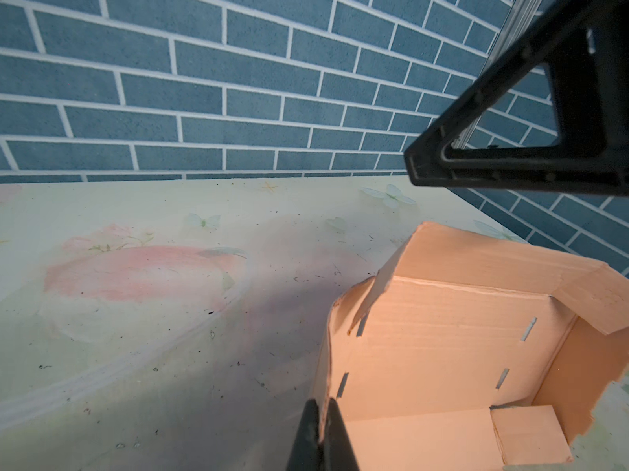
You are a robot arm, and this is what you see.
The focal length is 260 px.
Q: distance camera point column 518, row 136
A: 0.60 metres
Q: distance camera point column 252, row 208
A: 0.41 metres
Q: distance camera point column 85, row 257
A: 0.27 metres
Q: distance camera point column 213, row 365
A: 0.21 metres
Q: distance camera point column 245, row 31
A: 0.38 metres
Q: distance camera point column 106, row 315
A: 0.23 metres
Q: I'd like to know the distance between point column 518, row 136 and point column 245, row 31.
A: 0.59 metres
Q: is point column 197, row 59 further away than 0.28 metres from cam
Yes or no?
A: yes
